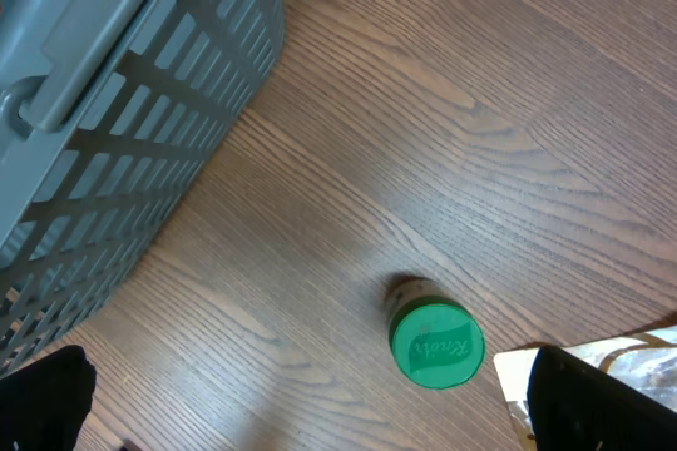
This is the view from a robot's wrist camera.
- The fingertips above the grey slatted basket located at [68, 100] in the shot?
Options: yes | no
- no
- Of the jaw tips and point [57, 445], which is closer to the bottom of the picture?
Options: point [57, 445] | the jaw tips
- point [57, 445]
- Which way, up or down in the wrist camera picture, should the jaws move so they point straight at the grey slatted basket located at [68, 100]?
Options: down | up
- up
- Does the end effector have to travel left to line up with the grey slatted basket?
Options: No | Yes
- Yes
